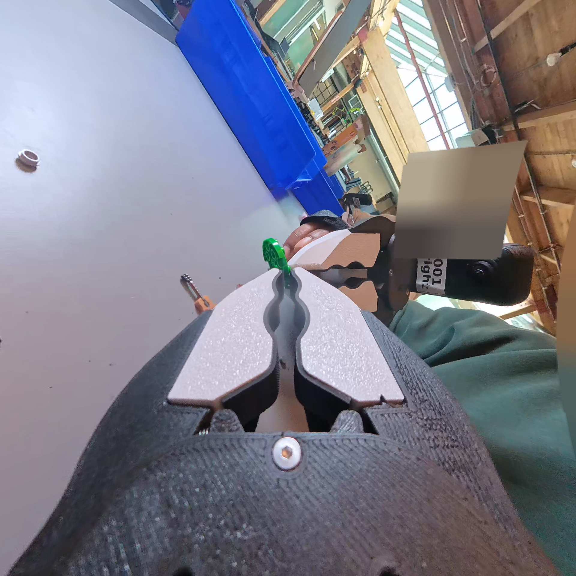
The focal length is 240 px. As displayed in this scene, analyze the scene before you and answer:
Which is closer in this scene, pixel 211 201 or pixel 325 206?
pixel 211 201

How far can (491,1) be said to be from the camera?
3.250m

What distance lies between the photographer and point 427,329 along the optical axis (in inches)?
14.95

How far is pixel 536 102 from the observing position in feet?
11.513

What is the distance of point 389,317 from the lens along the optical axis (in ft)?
0.722

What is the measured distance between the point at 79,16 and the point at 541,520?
549 mm

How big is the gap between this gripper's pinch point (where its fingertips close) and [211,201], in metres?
0.163

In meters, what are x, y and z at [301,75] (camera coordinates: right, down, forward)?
(0.048, -0.738, 0.839)

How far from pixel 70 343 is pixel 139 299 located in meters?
0.041

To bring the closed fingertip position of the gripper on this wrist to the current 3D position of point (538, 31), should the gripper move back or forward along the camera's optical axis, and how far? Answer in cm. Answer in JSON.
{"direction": "forward", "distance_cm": 280.1}

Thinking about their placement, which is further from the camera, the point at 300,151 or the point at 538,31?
the point at 538,31

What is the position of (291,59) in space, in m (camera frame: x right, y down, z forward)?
(0.060, -4.341, 4.586)

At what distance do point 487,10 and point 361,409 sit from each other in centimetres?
583.9

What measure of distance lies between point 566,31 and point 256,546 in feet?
16.310

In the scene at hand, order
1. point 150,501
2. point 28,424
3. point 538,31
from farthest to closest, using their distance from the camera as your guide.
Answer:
point 538,31, point 28,424, point 150,501

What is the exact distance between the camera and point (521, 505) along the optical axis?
182 millimetres

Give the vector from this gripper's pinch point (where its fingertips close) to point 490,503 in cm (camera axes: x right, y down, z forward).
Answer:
(3.9, 5.1, -9.8)

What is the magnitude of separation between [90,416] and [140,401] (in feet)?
0.208

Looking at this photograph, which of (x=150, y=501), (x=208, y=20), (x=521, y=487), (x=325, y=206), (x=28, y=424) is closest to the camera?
(x=150, y=501)

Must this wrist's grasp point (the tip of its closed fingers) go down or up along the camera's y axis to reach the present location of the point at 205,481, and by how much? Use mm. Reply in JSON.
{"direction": "down", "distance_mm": 46}

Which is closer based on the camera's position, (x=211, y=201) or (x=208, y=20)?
(x=211, y=201)

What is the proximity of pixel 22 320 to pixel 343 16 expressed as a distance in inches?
46.00

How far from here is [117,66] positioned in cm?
22.6

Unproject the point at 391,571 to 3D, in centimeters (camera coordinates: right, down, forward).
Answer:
(1.6, 4.3, 3.7)

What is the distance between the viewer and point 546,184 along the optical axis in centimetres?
414.2

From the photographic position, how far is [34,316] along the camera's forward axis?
101 millimetres

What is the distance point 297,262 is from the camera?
150 millimetres
